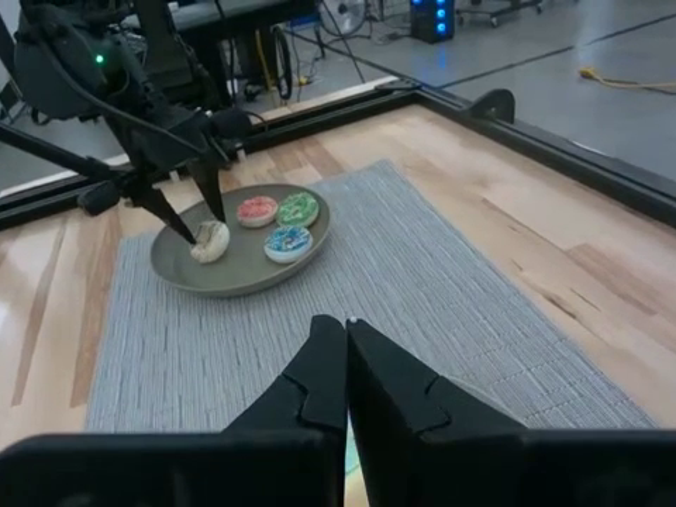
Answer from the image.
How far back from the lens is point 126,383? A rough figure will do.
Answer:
14 in
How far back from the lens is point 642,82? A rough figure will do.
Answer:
117 in
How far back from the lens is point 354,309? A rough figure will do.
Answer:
16 in
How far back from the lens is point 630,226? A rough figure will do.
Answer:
17 in
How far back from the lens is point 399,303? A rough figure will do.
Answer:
16 in
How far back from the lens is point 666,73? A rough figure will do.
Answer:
120 in
